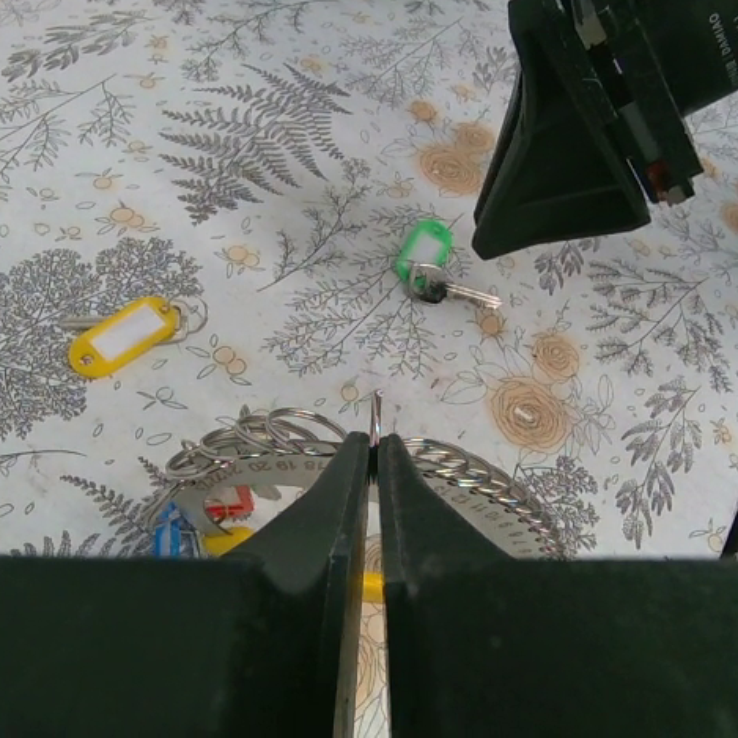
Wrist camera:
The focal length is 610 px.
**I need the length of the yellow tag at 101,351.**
~4.8 centimetres.

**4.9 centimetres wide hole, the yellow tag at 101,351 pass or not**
Yes.

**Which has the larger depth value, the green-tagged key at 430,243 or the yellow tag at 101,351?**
The green-tagged key.

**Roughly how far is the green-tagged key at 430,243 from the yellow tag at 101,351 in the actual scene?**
~17.3 centimetres.

